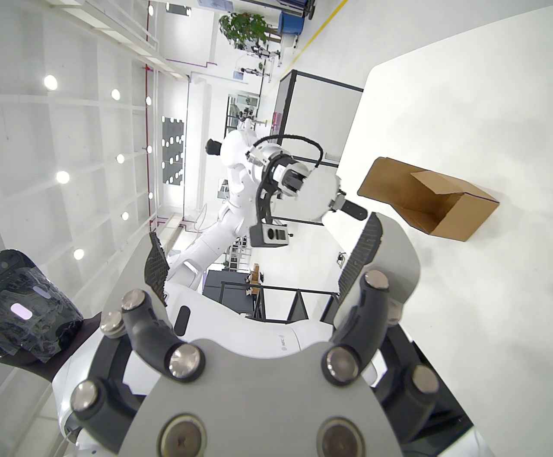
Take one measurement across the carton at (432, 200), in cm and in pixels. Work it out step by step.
True size ≈ 19.9 cm
Edge pixels: (370, 169), (481, 225)
Apparent size = sqrt((481 - 370)^2 + (225 - 169)^2) = 124 px
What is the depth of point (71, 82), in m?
3.664
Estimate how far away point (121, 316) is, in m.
0.076
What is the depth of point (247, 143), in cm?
36.9
